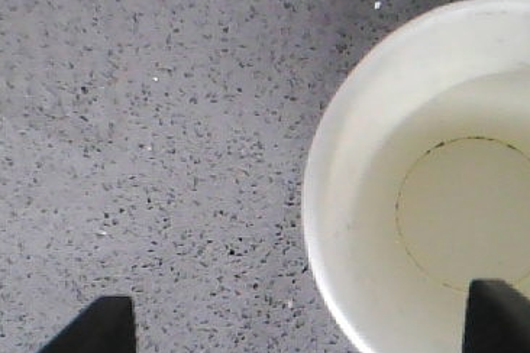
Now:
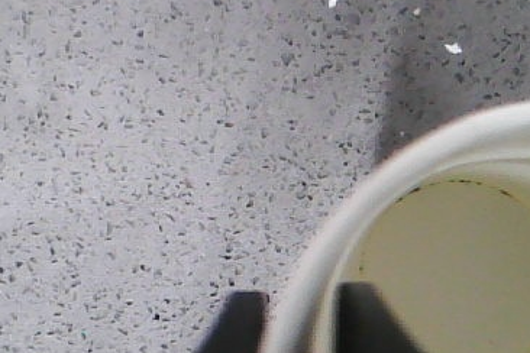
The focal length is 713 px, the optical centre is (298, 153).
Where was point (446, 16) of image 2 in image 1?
hidden
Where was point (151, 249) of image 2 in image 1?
[228, 198]
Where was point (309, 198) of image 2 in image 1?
hidden
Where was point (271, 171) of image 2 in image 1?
hidden
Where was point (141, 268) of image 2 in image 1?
[220, 213]
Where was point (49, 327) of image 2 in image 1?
[144, 261]
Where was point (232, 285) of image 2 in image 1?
[293, 226]
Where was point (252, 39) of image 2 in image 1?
[314, 33]
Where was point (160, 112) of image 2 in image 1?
[239, 89]
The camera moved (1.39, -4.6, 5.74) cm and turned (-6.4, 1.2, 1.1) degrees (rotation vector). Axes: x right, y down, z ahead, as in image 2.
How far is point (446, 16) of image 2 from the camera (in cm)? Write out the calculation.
In image 1: hidden, so can't triangulate
Estimated depth ~ 22.3 cm
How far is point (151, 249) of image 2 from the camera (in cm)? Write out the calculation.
In image 1: (228, 198)
Lens distortion: small
Corrected for the turn = (228, 198) rotated by (6.4, -1.2, -1.1) degrees = (213, 120)
Shift in y = 120 - 249 = -129 px
Pixels from centre = 120 - 153 = -33 px
Depth = (focal length * move down - pixels from centre * move ahead) / shift = (713 * (-4.6) - (-33) * 5.74) / (-129) = (-3279.8 - (-189.42)) / (-129) = -3090.38 / (-129) = 24.0 cm
